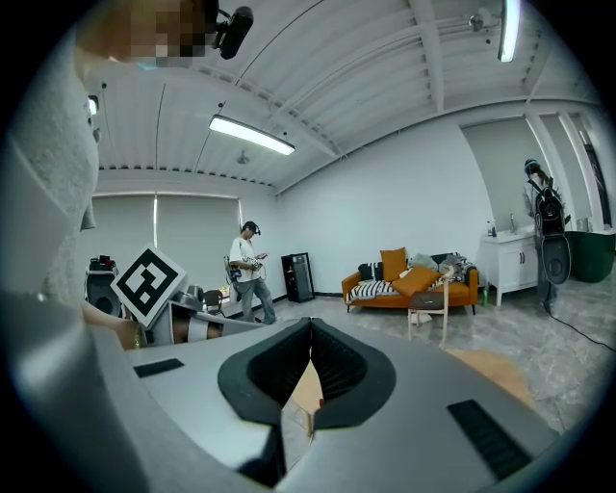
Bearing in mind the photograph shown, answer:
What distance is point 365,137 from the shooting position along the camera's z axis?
2069 mm

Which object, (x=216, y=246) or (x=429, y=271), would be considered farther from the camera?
(x=216, y=246)

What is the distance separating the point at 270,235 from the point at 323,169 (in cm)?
190.8

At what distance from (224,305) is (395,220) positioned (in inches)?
131.45

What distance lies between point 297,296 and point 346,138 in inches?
126.58

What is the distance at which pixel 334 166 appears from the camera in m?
2.652

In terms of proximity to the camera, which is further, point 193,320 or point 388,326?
point 388,326

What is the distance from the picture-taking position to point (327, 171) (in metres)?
2.757

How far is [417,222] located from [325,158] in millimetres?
2056

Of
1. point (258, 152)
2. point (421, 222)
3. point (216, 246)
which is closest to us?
point (421, 222)

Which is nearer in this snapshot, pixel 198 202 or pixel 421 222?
pixel 421 222

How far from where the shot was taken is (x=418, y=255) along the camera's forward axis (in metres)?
1.800

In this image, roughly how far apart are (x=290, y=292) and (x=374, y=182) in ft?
9.062

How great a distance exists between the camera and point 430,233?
1753 millimetres

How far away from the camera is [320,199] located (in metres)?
2.917

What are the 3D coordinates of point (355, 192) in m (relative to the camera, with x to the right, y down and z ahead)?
(0.800, -0.996, 2.438)

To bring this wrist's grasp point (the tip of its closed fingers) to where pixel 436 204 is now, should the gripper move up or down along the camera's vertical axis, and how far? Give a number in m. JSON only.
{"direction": "up", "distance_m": 0.675}

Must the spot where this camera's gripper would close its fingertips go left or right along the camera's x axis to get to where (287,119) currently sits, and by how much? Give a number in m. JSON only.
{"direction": "left", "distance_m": 0.303}

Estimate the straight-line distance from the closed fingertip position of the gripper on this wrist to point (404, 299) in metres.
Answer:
1.846

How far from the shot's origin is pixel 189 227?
7.307ft

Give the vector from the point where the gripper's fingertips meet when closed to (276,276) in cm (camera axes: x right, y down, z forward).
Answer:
(-80.5, 64.1, 324.5)

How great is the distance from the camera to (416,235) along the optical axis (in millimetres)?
1888

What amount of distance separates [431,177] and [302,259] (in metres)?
2.720

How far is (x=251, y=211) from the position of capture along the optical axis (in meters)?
3.130

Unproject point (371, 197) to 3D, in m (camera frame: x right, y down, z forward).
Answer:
(1.019, -0.845, 2.282)

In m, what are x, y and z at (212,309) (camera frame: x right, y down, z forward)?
(-1.639, 1.029, 2.028)

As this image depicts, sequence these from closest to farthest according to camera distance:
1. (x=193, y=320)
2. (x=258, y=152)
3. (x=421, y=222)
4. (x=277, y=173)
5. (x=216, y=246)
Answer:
1. (x=193, y=320)
2. (x=421, y=222)
3. (x=258, y=152)
4. (x=216, y=246)
5. (x=277, y=173)
